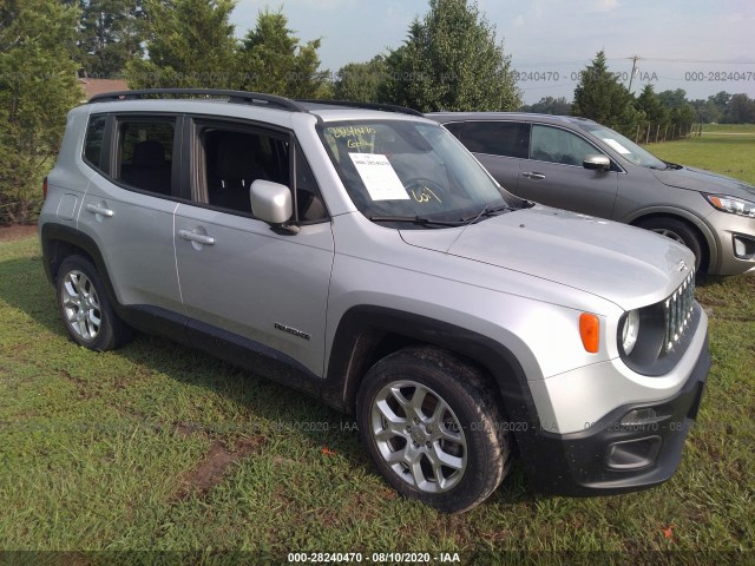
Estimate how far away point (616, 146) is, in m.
6.469
